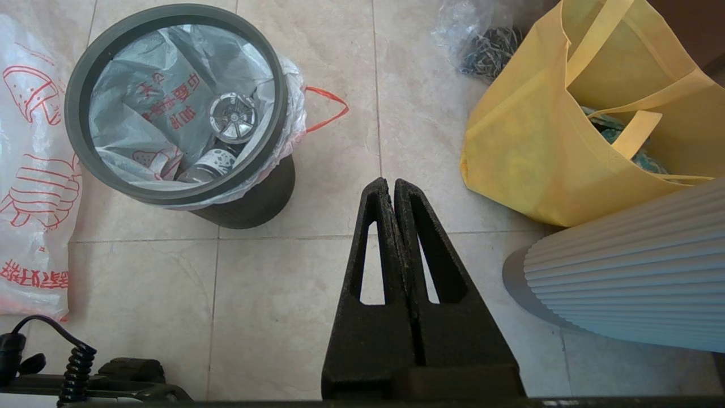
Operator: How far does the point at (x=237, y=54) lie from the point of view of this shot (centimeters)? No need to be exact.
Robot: 48 centimeters
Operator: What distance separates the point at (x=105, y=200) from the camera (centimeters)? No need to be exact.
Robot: 67 centimeters
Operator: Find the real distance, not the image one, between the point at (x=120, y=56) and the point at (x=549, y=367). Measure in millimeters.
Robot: 802 millimeters
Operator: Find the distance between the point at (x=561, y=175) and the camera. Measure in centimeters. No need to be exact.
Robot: 49 centimeters
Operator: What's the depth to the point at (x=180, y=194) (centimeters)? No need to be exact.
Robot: 41 centimeters
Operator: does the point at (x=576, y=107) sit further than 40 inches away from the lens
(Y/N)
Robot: N
